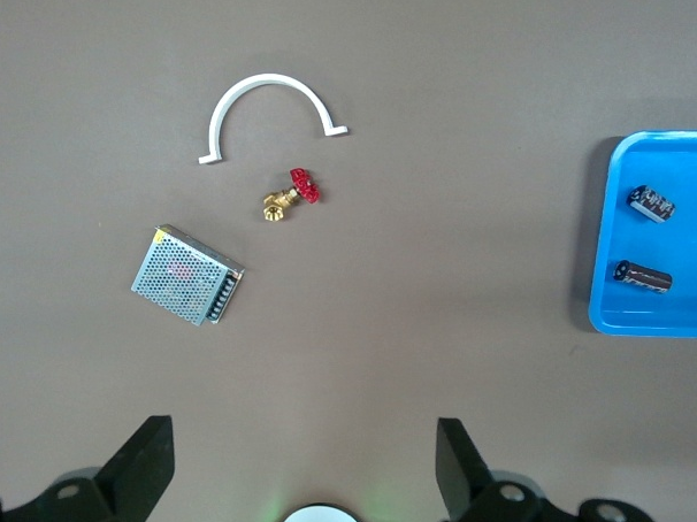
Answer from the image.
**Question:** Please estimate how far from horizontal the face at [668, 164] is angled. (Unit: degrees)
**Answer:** 1 degree

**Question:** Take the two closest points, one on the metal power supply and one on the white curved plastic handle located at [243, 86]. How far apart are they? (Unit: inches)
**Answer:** 3.7 inches

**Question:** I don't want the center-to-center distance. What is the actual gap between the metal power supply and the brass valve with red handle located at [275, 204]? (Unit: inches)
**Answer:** 3.1 inches

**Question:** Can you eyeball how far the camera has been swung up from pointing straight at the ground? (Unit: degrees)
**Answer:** 11 degrees

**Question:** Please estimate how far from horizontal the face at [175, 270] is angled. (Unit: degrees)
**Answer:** 4 degrees

